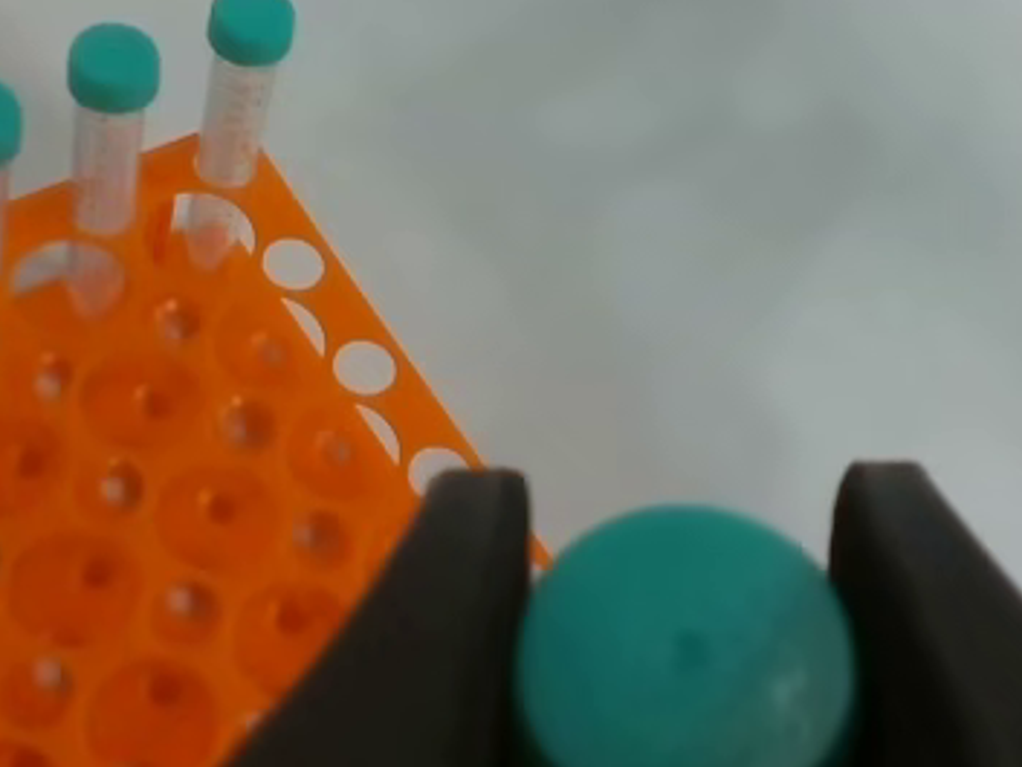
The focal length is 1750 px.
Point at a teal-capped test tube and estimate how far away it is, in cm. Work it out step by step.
Location: (687, 693)
Edge pixels: (516, 677), (858, 677)
Size in pixels = 858 - 516 = 342 px
Real size: about 2.1 cm
Distance from the camera = focal length * real size / size in pixels = 1750 * 2.1 / 342 = 10.7 cm
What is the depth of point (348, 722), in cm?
8.8
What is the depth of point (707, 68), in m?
0.598
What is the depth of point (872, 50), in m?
0.625
